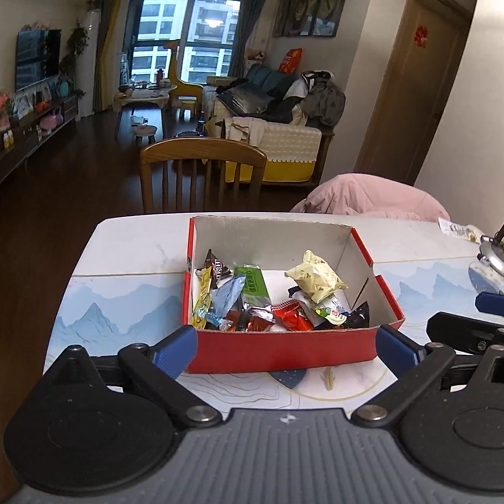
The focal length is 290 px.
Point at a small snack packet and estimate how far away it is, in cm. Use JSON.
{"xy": [313, 275], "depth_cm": 40.6}
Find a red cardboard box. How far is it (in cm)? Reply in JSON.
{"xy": [270, 244], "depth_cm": 50.3}
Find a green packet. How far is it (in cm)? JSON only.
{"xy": [254, 294], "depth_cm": 44.4}
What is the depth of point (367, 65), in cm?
179.0
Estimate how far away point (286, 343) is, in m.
0.33
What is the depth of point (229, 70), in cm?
400.4
